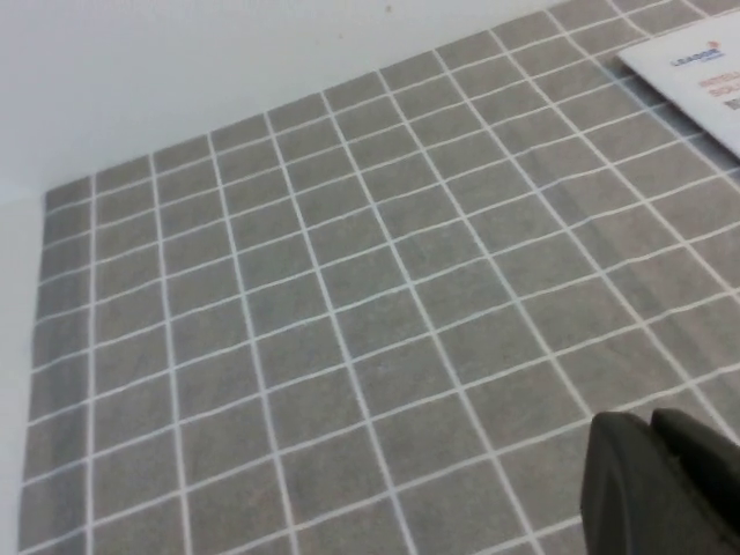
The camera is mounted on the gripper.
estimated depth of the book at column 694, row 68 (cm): 50.0
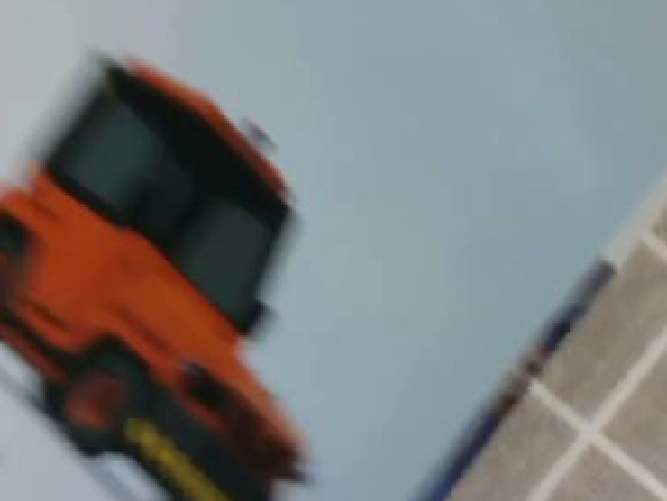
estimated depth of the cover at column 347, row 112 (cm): 23.7
